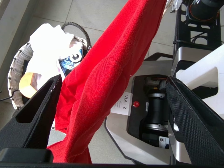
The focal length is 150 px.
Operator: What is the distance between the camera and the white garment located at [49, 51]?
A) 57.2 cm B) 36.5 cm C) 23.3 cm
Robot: A
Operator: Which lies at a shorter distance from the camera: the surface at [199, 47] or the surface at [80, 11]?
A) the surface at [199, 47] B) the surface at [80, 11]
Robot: A
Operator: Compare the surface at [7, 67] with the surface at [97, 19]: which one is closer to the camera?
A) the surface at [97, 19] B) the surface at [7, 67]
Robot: B
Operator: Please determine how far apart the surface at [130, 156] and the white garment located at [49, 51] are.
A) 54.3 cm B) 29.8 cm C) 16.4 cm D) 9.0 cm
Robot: A
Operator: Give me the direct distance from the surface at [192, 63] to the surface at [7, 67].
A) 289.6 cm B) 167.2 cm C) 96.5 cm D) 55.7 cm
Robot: C
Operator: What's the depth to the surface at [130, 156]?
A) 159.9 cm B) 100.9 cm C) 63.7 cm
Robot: C
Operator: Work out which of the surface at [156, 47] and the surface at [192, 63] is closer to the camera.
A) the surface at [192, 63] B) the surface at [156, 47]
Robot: A
